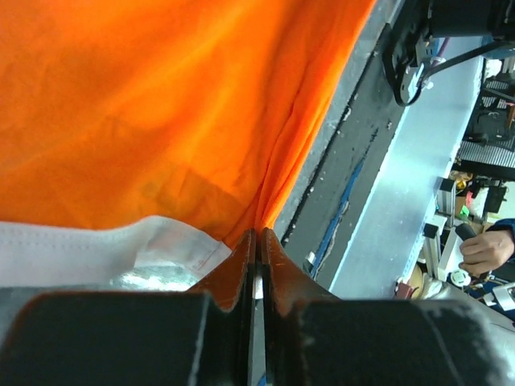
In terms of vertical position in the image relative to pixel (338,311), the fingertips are further up.
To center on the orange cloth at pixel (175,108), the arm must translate left.
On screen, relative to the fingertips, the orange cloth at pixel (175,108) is higher.
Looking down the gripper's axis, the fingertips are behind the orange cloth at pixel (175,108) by 3.8 centimetres.
